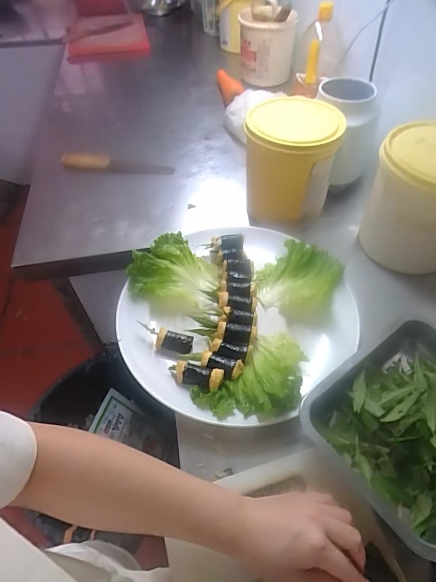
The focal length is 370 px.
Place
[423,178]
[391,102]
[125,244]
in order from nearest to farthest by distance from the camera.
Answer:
[423,178] < [125,244] < [391,102]

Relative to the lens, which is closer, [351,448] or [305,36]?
[351,448]

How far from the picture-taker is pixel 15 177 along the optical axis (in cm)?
186.2

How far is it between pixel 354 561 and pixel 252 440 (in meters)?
0.162

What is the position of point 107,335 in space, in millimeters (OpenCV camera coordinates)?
(-282, 114, 947)

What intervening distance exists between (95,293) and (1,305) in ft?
3.324

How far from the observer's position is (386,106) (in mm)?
858

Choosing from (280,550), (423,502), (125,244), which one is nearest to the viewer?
(280,550)

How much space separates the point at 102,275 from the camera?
0.756 meters

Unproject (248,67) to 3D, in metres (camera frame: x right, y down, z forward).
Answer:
(0.093, -0.683, 1.100)

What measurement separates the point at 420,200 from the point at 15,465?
0.555 meters

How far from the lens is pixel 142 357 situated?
0.509 m

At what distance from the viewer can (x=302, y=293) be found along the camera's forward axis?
0.541m

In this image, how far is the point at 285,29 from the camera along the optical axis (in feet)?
3.367

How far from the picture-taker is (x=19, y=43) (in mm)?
1378

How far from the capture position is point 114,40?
51.59 inches

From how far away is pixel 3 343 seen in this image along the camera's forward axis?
1564 mm

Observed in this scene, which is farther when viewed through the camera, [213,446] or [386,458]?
[213,446]

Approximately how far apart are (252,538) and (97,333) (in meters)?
0.706

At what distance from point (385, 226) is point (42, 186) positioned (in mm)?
745

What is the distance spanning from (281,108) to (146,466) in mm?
626

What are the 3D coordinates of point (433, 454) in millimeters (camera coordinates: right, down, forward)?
(233, 177, 393)

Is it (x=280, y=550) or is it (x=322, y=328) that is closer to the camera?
(x=280, y=550)
